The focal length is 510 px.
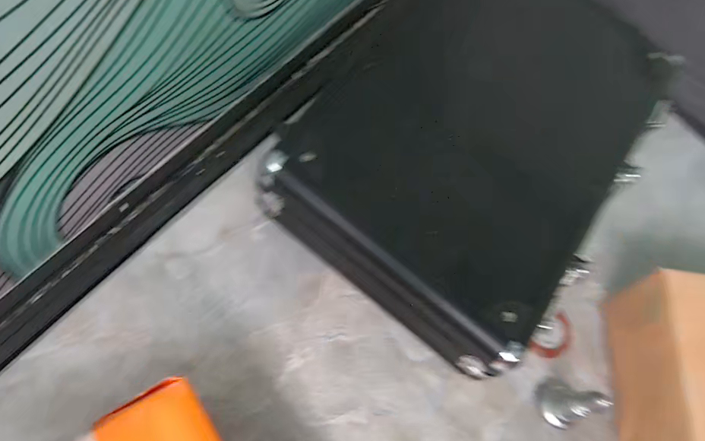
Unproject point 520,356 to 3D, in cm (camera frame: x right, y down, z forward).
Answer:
(10.1, 8.0, 32.3)

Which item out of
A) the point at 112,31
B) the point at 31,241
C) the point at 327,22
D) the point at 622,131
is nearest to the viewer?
the point at 112,31

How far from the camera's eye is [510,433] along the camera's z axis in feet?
1.197

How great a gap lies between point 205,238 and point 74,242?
0.100 meters

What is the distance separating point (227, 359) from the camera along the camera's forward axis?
1.104 feet

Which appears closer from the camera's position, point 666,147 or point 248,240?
point 248,240

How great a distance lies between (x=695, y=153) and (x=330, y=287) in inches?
14.56

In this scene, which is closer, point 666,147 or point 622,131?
point 622,131

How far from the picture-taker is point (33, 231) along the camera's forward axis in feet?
1.057

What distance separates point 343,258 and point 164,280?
128 mm

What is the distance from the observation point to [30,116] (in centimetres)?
26.8

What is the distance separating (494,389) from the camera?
0.374 m

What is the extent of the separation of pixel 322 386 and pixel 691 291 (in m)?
0.257

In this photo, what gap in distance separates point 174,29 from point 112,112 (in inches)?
2.49

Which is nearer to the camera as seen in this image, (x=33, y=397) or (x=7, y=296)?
(x=33, y=397)

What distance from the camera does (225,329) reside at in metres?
0.344

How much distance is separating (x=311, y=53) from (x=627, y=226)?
1.018 ft

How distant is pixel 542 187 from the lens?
0.383 meters

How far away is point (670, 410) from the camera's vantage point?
34.7 centimetres

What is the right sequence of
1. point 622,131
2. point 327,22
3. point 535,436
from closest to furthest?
1. point 535,436
2. point 622,131
3. point 327,22

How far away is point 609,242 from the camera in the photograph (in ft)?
1.488

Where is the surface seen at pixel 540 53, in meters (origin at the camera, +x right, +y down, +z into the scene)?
(0.141, -0.117, 0.433)

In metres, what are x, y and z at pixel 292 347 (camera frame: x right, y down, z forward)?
(-0.044, 0.084, 0.351)
